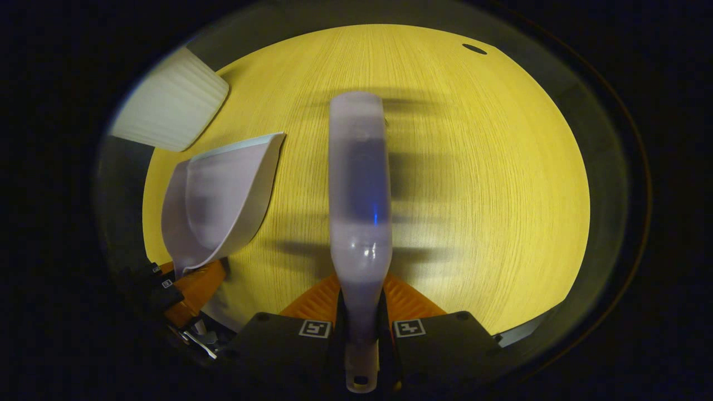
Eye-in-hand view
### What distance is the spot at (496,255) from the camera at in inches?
Approx. 4.7 inches

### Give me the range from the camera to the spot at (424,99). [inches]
Approx. 5.4 inches

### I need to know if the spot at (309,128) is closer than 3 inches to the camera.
No

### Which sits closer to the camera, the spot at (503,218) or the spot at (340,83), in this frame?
The spot at (503,218)

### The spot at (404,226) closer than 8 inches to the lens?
Yes

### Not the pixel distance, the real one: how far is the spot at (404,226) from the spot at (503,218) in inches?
Approx. 3.8 inches

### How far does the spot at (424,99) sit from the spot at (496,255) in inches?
Approx. 7.1 inches

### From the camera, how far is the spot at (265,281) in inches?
Approx. 5.9 inches

